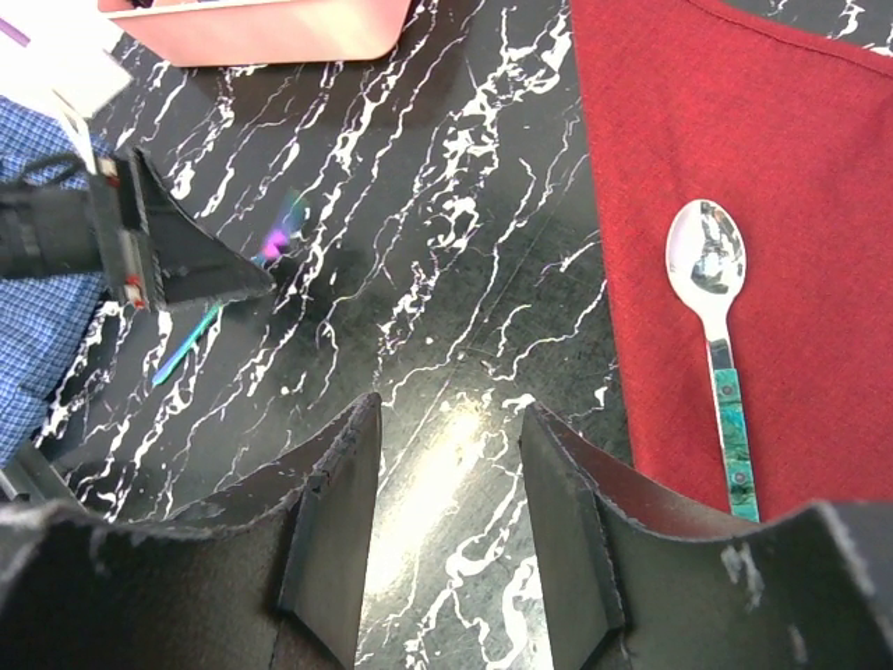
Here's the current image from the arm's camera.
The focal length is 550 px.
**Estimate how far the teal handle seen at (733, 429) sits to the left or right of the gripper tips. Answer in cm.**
right 15.3 cm

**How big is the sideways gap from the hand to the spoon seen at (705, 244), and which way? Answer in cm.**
right 14.8 cm

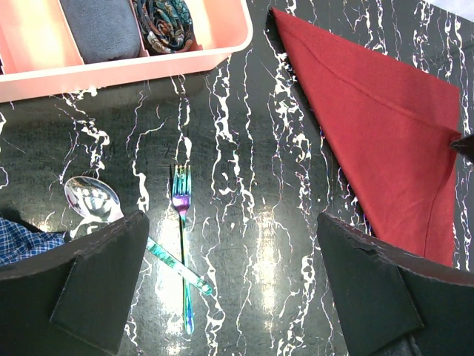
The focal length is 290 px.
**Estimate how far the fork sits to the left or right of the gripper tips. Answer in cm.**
left 7.1 cm

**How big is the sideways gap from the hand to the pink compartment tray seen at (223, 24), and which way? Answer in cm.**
left 1.9 cm

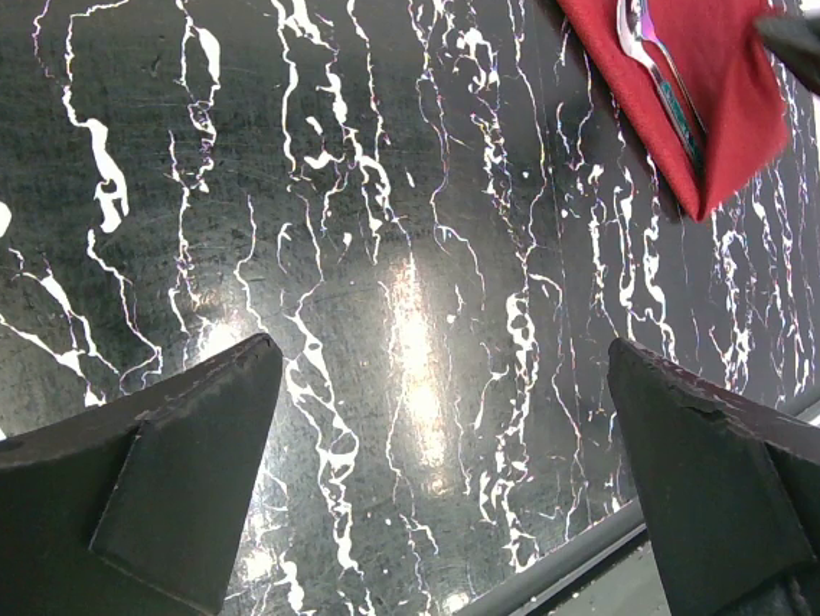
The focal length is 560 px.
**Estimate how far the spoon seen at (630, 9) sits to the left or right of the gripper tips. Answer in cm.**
right 15.0 cm

